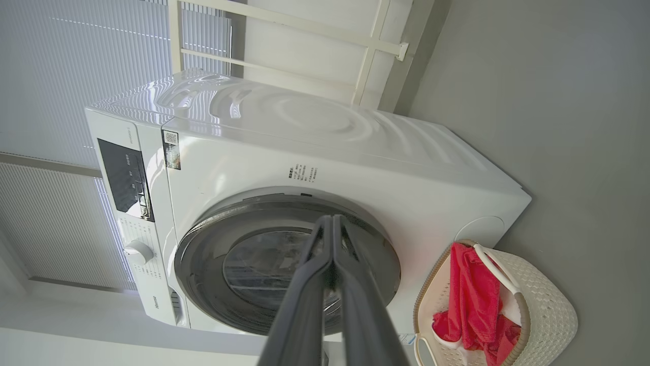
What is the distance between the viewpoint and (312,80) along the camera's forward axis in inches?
46.00

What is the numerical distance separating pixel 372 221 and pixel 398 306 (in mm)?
334

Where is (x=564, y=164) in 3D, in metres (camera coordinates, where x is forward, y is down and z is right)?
(0.419, -0.032, 0.431)

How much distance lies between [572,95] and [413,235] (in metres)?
0.383

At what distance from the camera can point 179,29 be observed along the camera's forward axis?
3.289 ft

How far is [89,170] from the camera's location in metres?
1.394

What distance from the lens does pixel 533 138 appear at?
0.491 m

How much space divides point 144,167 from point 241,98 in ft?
0.827

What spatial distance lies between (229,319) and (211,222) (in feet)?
1.047

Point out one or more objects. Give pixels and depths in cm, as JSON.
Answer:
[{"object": "dark panel", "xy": [124, 178], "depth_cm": 44.1}, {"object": "brand word", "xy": [155, 300], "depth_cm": 64.0}, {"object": "QR sticker", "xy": [171, 149], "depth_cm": 39.9}, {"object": "dial", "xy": [138, 252], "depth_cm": 51.8}]

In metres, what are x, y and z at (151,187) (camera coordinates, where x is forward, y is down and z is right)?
(0.444, 0.008, -0.304)

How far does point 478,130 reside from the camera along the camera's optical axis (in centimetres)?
65.8

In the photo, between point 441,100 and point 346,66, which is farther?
point 346,66

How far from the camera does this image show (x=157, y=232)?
19.70 inches

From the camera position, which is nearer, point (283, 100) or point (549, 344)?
point (549, 344)

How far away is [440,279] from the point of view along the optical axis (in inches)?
21.54

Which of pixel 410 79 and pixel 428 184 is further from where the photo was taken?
pixel 410 79

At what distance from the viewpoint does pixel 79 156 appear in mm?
1363
